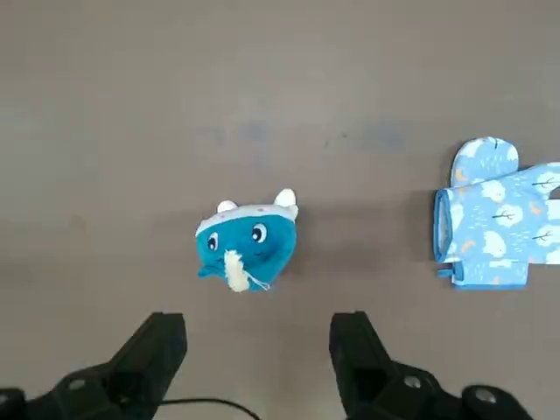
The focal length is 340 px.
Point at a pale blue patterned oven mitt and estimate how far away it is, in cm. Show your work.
Position in the image: (498, 226)
Edge pixels: (496, 138), (496, 289)
Size in pixels = 289 − 138 = 151 px
Real size ≈ 26.3 cm
Distance from the camera = focal length × real size / size in pixels = 340 × 26.3 / 151 = 59.2 cm
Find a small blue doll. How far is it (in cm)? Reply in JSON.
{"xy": [248, 244], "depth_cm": 41.9}
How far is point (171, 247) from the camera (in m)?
0.614
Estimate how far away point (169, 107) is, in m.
0.572
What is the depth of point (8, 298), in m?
0.640
